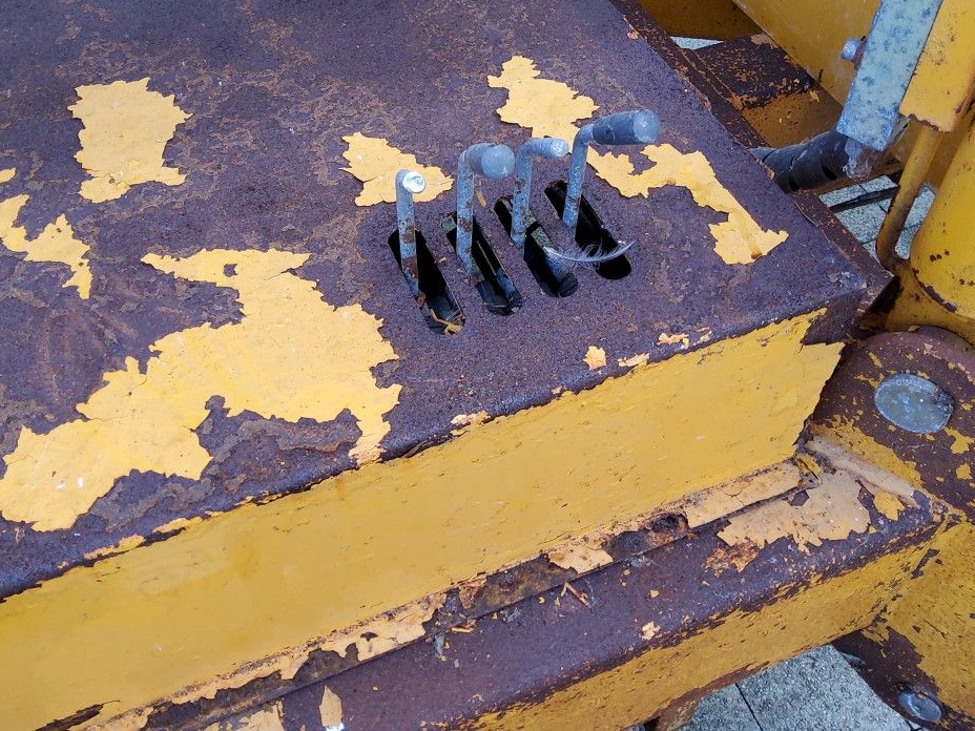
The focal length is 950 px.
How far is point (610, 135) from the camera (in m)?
0.623
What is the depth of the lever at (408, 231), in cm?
63.2
